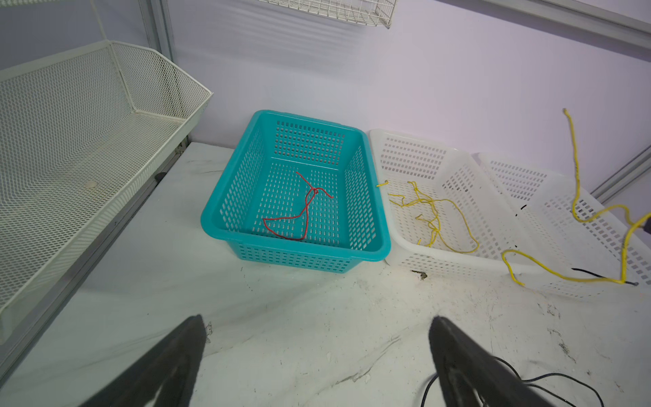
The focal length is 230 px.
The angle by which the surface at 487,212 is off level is 76°.
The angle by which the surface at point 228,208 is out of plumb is 12°.
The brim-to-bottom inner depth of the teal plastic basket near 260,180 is 0.102 m.
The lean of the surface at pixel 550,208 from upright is 13°.
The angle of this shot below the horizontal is 43°.
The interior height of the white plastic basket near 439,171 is 0.097 m.
